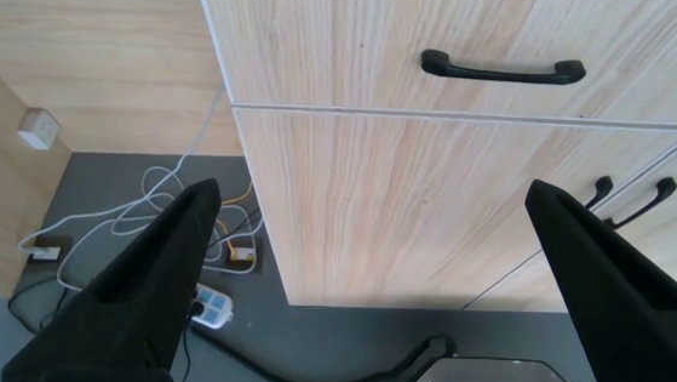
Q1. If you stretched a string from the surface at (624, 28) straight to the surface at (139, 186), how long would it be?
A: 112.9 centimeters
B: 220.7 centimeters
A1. A

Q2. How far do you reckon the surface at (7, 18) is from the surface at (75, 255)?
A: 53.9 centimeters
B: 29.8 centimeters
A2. A

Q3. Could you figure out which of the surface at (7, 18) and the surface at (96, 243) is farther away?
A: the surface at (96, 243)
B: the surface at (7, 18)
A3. A

